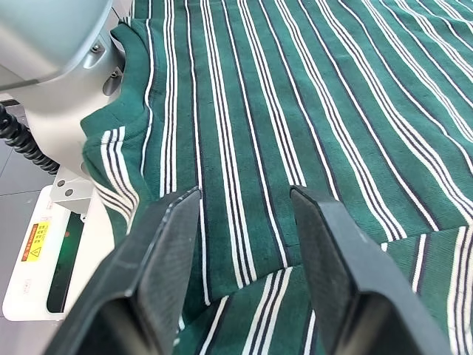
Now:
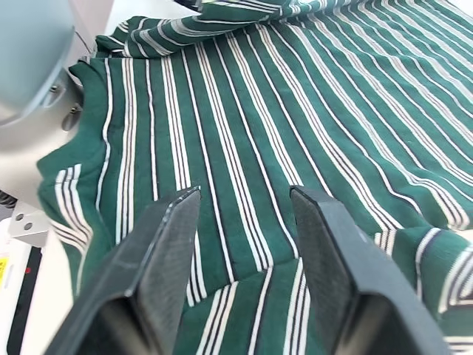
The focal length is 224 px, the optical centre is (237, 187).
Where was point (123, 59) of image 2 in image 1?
[164, 19]
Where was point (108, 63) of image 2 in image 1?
[149, 24]
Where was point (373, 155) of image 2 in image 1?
[454, 134]
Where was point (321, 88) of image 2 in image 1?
[387, 54]
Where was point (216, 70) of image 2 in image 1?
[263, 34]
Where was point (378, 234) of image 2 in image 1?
[459, 227]
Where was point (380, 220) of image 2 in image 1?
[465, 211]
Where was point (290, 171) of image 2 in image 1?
[349, 148]
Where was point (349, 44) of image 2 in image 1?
[418, 7]
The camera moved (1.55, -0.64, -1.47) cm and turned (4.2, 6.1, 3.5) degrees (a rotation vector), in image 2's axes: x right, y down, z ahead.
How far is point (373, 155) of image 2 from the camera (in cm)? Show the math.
Match in image 1: (454, 134)
Lens distortion: small
With the camera's turn undone = (454, 134) rotated by (-4.2, -6.1, -3.5) degrees = (406, 144)
Shift in x = 406 − 373 = 33 px
Pixels from centre = 406 − 237 = 169 px
Depth = (focal length × move right − pixels from centre × move ahead) ÷ shift = (224 × 1.55 − 169 × (-1.47)) ÷ 33 = (347.2 − (-248.43)) ÷ 33 = 595.63 ÷ 33 = 18.0 cm
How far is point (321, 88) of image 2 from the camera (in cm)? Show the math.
Match in image 1: (387, 54)
Lens distortion: small
With the camera's turn undone = (387, 54) rotated by (-4.2, -6.1, -3.5) degrees = (343, 75)
Shift in x = 343 − 321 = 22 px
Pixels from centre = 343 − 237 = 106 px
Depth = (focal length × move right − pixels from centre × move ahead) ÷ shift = (224 × 1.55 − 106 × (-1.47)) ÷ 22 = (347.2 − (-155.82)) ÷ 22 = 503.02 ÷ 22 = 22.9 cm
